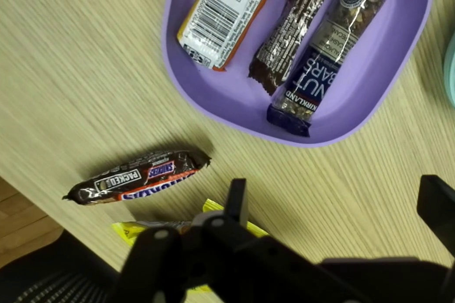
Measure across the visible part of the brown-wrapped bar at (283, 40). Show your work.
Actual size ≈ 2.3 cm
Edge pixels: (270, 34), (298, 48)
Apparent size = √((298 - 270)² + (48 - 34)²) = 31 px
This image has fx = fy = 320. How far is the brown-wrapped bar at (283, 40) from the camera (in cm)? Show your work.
Distance from the camera = focal length · actual size / apparent size = 320 · 2.3 / 31 = 23.7 cm
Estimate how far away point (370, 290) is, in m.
0.082
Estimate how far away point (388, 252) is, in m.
0.397
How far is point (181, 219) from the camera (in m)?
0.333
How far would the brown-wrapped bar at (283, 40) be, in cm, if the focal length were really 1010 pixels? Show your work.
Distance from the camera = focal length · actual size / apparent size = 1010 · 2.3 / 31 = 74.9 cm
